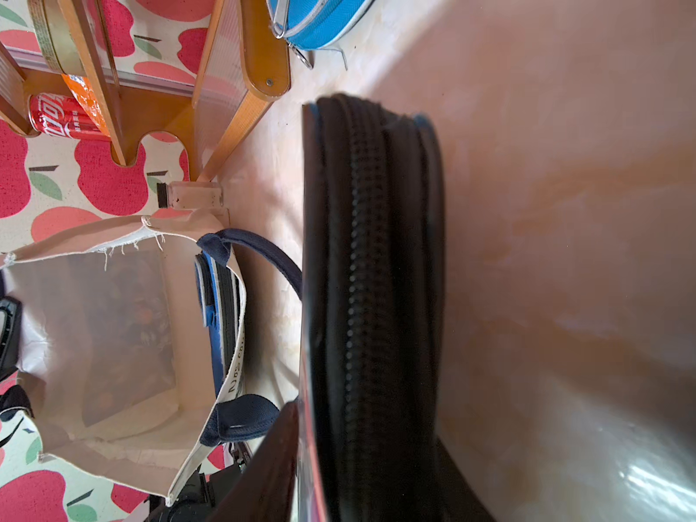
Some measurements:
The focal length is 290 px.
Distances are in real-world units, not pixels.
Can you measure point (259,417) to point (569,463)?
Approx. 29.1 cm
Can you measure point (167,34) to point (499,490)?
Approx. 79.1 cm
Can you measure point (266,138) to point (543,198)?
Approx. 28.9 cm
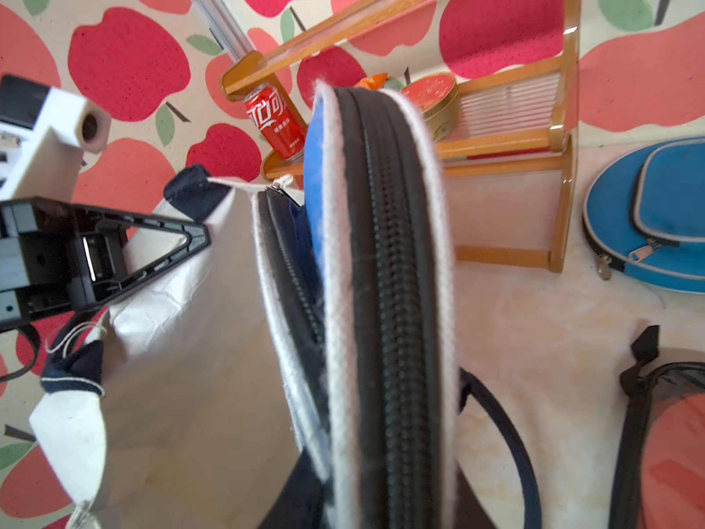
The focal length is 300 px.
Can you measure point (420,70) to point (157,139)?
Approx. 49.9 cm
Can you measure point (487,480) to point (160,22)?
Approx. 81.6 cm
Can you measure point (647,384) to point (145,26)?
Approx. 84.0 cm
